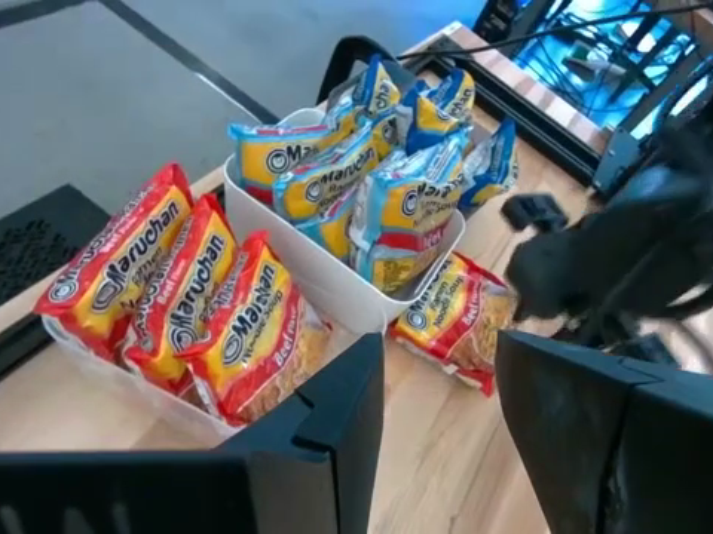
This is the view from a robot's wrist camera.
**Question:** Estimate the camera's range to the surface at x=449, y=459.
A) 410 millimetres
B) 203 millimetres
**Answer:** A)

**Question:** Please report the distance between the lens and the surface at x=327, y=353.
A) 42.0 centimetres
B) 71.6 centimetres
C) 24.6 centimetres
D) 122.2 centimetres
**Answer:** A)

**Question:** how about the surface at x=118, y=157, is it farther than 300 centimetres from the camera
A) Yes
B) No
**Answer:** B)

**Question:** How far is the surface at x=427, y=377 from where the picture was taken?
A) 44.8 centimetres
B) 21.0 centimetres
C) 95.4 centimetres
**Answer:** A)

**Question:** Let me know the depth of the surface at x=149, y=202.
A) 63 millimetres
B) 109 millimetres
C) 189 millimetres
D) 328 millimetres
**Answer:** D)

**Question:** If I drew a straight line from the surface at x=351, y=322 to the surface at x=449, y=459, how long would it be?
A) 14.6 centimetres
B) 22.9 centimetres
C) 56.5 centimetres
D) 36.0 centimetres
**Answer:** A)

